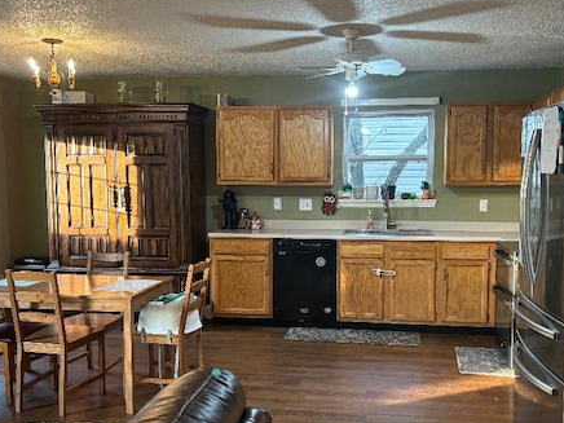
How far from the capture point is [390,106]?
19.5 ft

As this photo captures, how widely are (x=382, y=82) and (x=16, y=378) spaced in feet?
13.7

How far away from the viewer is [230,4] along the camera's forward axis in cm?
349

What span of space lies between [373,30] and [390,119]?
199 cm

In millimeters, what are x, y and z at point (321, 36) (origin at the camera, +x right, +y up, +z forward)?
(283, 1251, 4316)

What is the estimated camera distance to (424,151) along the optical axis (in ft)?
19.7

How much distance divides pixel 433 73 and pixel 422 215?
139cm

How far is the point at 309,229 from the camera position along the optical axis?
609cm

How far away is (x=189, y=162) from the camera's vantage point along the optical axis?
565 centimetres

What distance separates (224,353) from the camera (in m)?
4.87

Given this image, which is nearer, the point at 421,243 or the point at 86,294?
the point at 86,294

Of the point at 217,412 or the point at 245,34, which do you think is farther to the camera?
the point at 245,34

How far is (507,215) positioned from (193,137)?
3.16m

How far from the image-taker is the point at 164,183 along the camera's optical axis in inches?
223

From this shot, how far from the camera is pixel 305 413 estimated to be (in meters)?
3.62

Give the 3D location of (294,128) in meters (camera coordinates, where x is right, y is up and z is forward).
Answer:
(0.12, 0.80, 5.78)

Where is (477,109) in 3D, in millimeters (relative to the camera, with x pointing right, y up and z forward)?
(1804, 939, 5514)

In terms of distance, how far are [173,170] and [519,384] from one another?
3.65 metres

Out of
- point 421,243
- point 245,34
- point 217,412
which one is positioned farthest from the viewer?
point 421,243

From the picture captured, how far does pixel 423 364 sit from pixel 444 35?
8.06 feet

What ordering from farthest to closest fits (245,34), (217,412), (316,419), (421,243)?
(421,243) > (245,34) > (316,419) > (217,412)

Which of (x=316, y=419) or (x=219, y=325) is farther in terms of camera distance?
(x=219, y=325)

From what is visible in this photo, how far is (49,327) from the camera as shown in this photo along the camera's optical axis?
406 cm
